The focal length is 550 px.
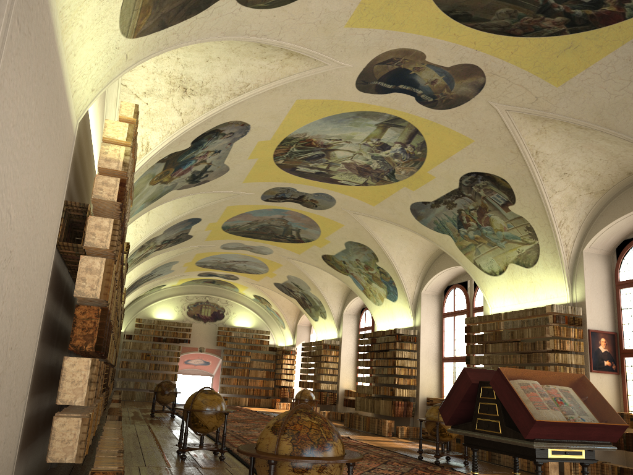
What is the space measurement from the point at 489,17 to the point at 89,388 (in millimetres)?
7886

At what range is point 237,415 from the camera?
2436 cm

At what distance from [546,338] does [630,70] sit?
732 cm

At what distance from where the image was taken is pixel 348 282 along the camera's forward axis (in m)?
24.3

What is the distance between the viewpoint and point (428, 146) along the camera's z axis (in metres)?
13.2

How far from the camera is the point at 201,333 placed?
35.2 metres

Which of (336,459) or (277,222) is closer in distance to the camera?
(336,459)

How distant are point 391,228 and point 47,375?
43.8 feet

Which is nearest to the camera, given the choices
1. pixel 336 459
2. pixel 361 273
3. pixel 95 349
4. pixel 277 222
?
pixel 336 459

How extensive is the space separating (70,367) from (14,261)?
233 cm

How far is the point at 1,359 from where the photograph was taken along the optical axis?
387cm

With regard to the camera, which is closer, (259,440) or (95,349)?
(259,440)

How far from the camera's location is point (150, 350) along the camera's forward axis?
109 ft

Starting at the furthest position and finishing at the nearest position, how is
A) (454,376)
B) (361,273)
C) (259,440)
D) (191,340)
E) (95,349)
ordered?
(191,340) > (361,273) > (454,376) > (95,349) > (259,440)

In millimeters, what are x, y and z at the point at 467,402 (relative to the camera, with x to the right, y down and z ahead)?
(1912, 1961, 6961)

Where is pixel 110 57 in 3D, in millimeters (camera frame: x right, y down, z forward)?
(-2155, -2004, 5747)

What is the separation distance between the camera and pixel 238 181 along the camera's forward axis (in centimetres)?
1576

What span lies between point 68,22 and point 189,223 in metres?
15.0

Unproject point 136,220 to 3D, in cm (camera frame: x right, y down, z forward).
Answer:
(-564, -88, 1722)

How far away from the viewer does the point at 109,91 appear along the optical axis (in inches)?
375

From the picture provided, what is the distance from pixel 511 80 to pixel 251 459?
821 cm

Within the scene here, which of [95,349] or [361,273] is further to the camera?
[361,273]

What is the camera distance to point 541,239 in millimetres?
13771
